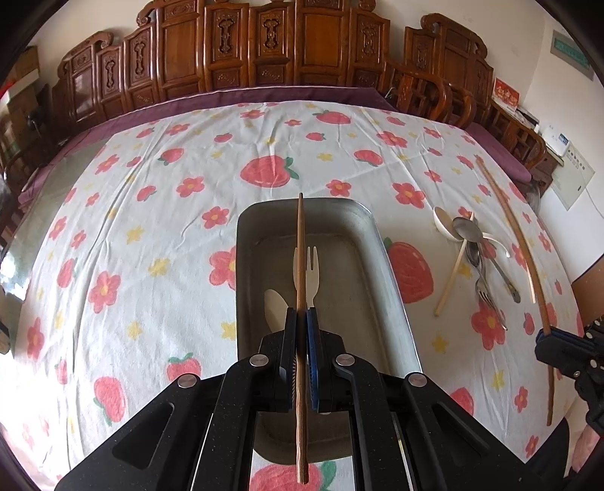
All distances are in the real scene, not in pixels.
Based on this photo, what's the distance between point (460, 199) and point (199, 270)? Round it.
approx. 16 inches
the depth at point (316, 337)? Round it.
approx. 4 inches
Along the viewing direction, how far away is point (281, 373)? Round it.
approx. 3 inches
Give me the range from the camera to point (260, 449). Round it.
approx. 4 inches
Tell me how far into the scene point (414, 76) sits, measured from the camera. Round it.
approx. 25 inches
Does point (460, 199) appear deeper in the image than point (199, 270)?
yes
